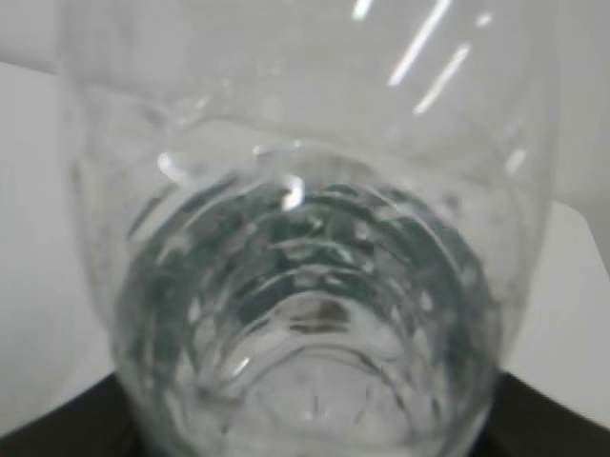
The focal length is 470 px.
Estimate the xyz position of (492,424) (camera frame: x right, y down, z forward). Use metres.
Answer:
(0.026, 0.030, 0.066)

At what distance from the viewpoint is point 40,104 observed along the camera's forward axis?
20.92 inches

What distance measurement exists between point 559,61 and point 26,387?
0.499 meters

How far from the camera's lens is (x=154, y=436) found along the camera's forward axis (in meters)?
0.071

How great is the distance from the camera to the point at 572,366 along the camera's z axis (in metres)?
0.361

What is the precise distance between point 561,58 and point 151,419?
1.583 ft

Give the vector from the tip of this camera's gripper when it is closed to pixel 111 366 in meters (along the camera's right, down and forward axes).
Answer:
(-0.125, 0.074, 0.182)

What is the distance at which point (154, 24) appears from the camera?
359 millimetres

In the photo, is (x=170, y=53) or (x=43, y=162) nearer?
(x=170, y=53)

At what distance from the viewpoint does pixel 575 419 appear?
6.7 cm

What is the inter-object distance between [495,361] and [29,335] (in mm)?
324

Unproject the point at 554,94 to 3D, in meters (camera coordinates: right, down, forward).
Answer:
(0.236, -0.112, 0.452)

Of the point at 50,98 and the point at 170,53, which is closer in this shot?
the point at 170,53

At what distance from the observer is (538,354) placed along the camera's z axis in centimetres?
36.6

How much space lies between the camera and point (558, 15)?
414 mm

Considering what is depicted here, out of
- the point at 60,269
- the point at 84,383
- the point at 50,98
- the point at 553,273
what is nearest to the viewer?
the point at 84,383

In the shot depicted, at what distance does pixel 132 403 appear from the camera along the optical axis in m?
0.072

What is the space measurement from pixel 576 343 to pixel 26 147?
1.740 feet

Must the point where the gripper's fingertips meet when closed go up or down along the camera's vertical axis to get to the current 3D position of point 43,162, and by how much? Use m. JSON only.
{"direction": "up", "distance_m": 0.073}

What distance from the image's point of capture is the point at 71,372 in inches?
11.64

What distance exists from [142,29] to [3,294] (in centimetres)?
21.8

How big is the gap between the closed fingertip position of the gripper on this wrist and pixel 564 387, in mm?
311

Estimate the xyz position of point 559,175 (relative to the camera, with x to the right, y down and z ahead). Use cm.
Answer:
(27.8, -3.9, 51.9)

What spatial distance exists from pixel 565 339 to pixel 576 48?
259mm

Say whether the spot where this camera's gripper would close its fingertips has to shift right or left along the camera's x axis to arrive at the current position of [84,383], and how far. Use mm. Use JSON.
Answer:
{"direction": "left", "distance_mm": 137}

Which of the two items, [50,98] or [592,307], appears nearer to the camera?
[592,307]

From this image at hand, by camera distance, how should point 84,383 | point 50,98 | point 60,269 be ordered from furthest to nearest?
point 50,98 → point 60,269 → point 84,383
